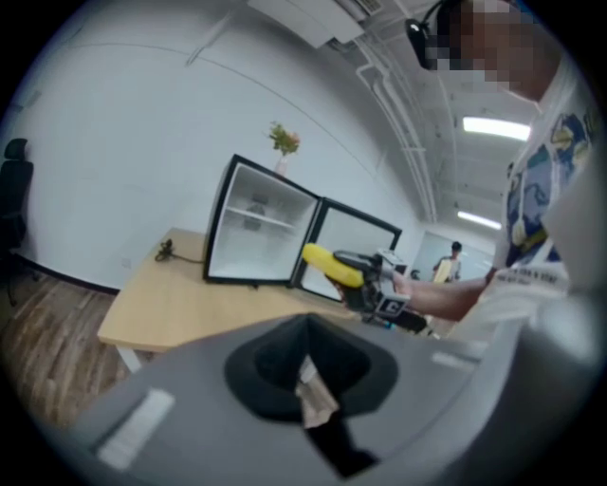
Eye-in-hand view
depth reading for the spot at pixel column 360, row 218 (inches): 23.8
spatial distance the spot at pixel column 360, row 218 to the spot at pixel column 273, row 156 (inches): 38.7
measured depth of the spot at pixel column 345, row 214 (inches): 23.9
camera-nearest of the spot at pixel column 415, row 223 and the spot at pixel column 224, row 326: spot at pixel column 224, row 326
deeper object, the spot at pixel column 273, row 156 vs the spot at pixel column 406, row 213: spot at pixel column 406, row 213
